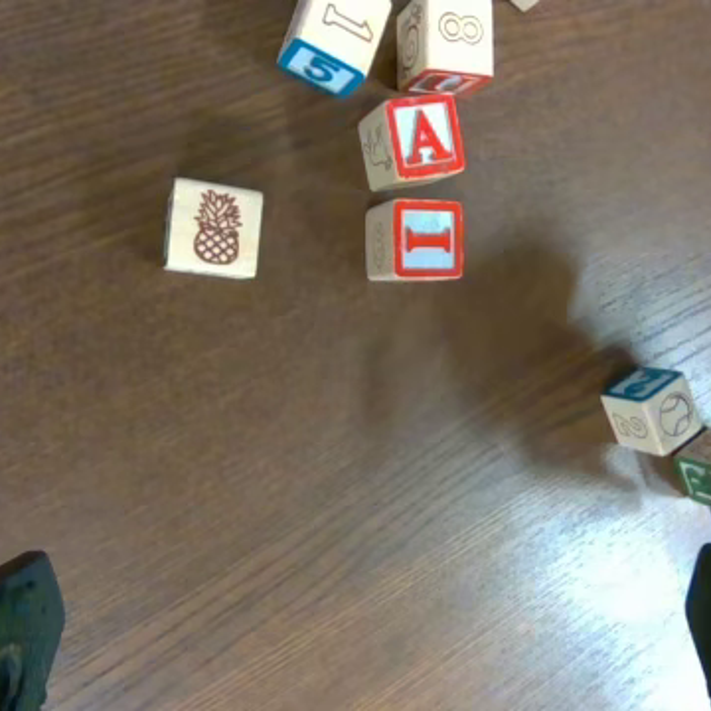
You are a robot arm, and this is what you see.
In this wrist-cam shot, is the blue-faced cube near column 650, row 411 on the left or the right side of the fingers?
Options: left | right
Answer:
right
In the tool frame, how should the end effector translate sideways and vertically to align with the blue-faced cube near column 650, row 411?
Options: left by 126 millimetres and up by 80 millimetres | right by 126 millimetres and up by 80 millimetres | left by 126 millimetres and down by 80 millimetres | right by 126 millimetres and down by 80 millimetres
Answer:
right by 126 millimetres and down by 80 millimetres
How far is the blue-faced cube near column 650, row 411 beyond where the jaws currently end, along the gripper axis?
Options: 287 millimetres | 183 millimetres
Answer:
183 millimetres
